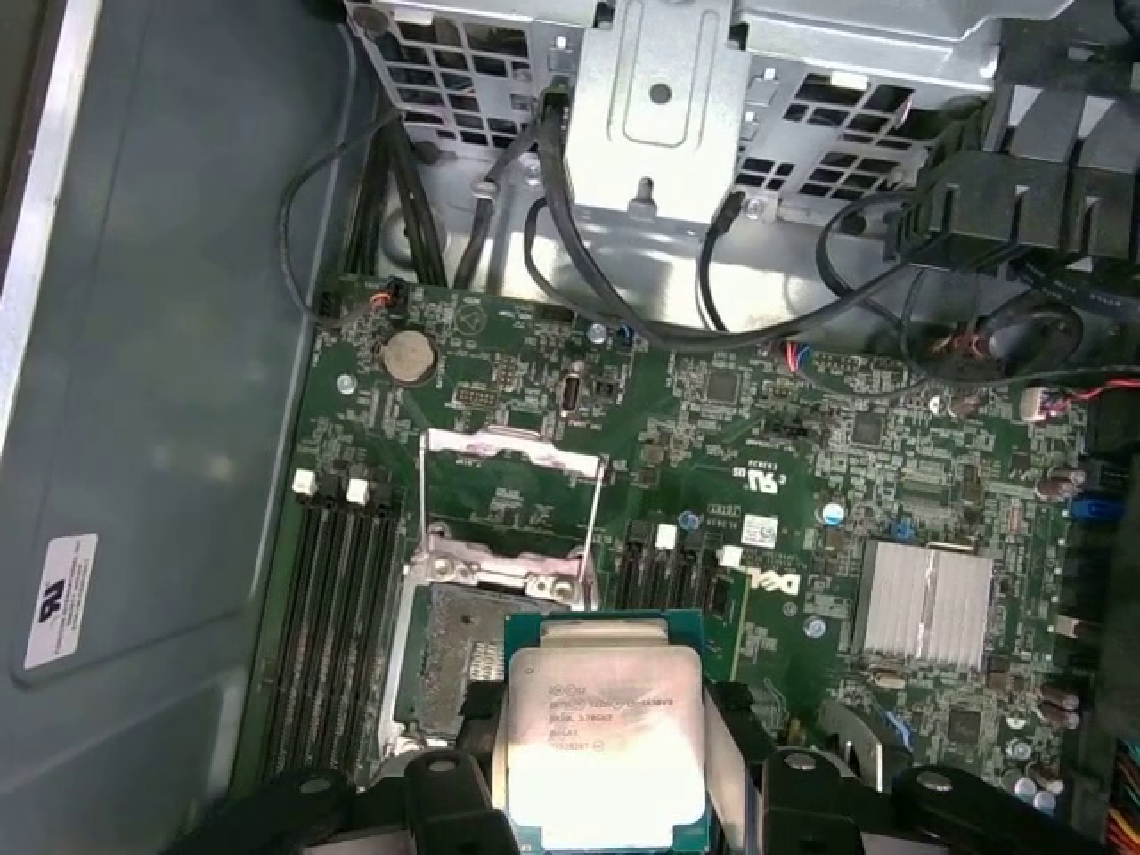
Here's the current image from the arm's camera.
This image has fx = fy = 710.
> How much jaw opening does the silver heatsink at [923, 597] require, in mm? No need to be exact.
47 millimeters
> Find the distance between the silver heatsink at [923, 597] and the camera. Measure in mm. No need to be exact.
259 millimeters
